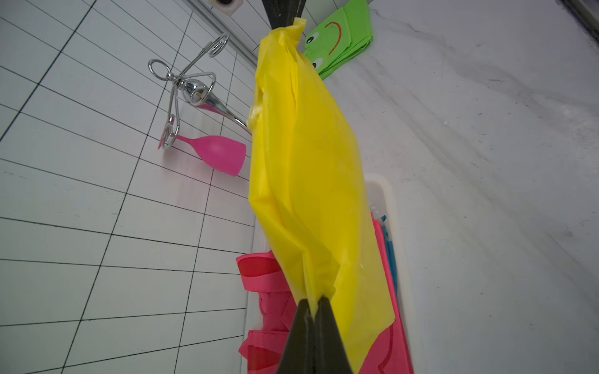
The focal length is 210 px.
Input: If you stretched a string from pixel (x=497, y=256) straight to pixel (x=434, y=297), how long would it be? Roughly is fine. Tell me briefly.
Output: Estimated: 4 inches.
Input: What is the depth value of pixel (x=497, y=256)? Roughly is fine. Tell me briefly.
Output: Roughly 11 inches from the viewpoint.
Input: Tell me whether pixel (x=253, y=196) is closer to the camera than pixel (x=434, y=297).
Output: yep
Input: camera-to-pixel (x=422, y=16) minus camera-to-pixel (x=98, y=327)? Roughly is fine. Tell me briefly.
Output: 4 inches, approximately.
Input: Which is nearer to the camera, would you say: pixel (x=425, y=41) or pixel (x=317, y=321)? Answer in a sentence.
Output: Pixel (x=317, y=321) is closer.
